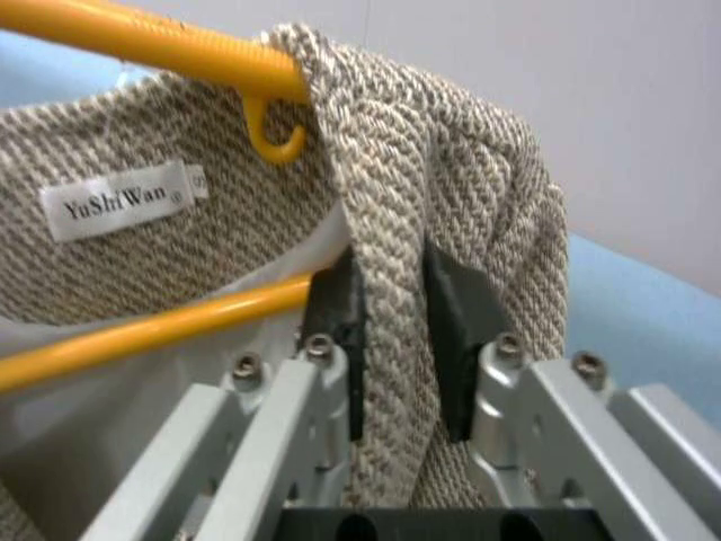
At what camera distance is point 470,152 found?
0.456ft

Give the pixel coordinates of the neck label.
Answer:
(118, 201)

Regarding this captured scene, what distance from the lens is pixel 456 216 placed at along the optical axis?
14.1cm

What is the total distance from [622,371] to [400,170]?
0.49 metres

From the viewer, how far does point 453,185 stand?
0.459 feet

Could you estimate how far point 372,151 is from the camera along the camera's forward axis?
0.406 ft

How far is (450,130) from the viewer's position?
13.5cm

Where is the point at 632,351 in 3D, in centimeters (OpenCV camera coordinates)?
(35.2, 7.6, 46.3)

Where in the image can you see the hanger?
(169, 52)

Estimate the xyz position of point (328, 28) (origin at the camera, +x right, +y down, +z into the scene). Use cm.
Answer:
(-4.5, -29.0, 58.1)

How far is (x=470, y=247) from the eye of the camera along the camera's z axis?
143 mm

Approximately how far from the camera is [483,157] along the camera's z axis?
5.46 inches

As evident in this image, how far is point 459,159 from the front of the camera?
0.14 meters
